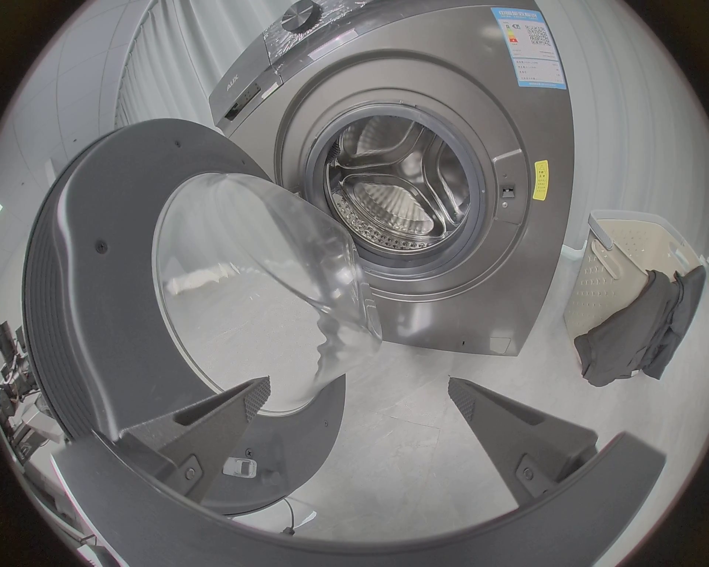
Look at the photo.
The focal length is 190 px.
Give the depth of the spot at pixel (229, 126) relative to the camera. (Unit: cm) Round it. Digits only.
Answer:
29
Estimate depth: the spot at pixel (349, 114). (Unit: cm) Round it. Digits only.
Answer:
22
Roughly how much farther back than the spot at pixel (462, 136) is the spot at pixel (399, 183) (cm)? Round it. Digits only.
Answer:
35
